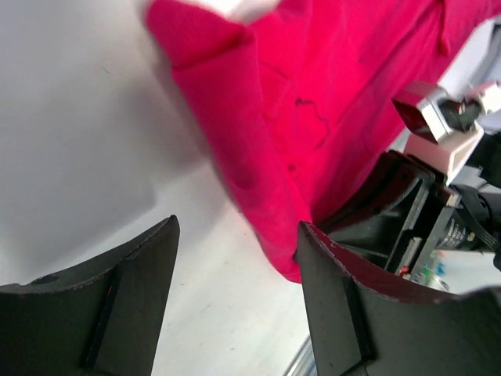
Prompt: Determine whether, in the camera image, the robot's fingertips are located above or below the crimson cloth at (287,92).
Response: In the camera image, the robot's fingertips are below the crimson cloth at (287,92).

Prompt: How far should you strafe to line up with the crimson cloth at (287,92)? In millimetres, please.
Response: Probably 29 millimetres right.

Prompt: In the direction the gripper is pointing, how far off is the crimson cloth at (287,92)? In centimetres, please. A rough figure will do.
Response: Something like 9 centimetres.

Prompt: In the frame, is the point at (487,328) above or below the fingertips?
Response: The point at (487,328) appears below the fingertips in the frame.

